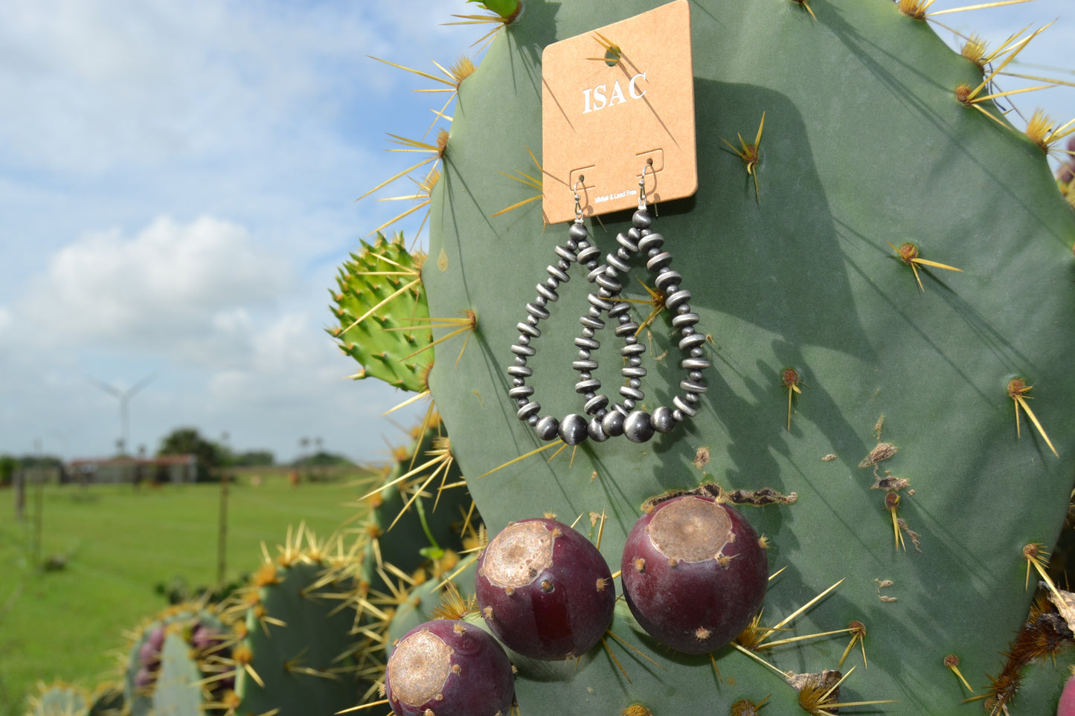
Q: Actual length of the teardrop hoop earring at pixel (623, 329), please. Use mm.
A: Roughly 108 millimeters
Q: Compute the depth of the teardrop hoop earring at pixel (623, 329) in camera coordinates. Use mm.
A: Roughly 312 millimeters
Q: Estimate the distance between the camera and the purple cactus fruit at pixel (693, 573). Use mm.
A: Roughly 253 millimeters
Q: The purple cactus fruit at pixel (693, 573) width, in mm?
A: Roughly 49 millimeters
